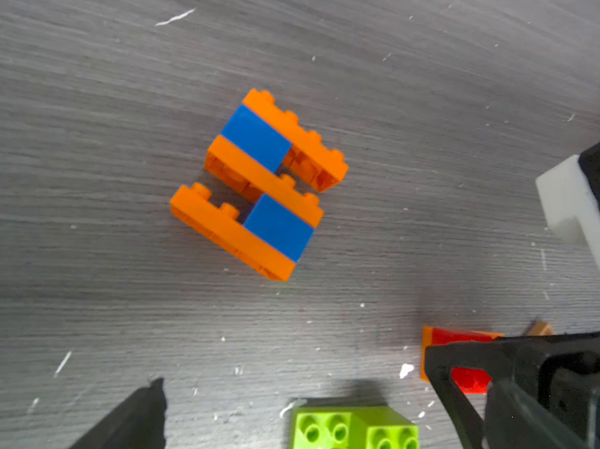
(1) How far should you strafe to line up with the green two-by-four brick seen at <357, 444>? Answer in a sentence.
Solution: The TCP must translate sideways to align with the green two-by-four brick seen at <357, 444>, by 2.2 cm right.
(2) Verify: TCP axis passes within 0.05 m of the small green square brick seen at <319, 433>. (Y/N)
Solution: N
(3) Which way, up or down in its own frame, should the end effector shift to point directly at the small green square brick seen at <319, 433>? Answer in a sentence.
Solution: For pointing at the small green square brick seen at <319, 433>, the required vertical shift in the tool frame is down.
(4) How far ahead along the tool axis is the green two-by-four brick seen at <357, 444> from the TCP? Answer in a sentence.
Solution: The green two-by-four brick seen at <357, 444> lies ahead of the gripper tips, along the gripper axis, by 5.0 cm.
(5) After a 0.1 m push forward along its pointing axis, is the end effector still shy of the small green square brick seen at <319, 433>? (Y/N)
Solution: N
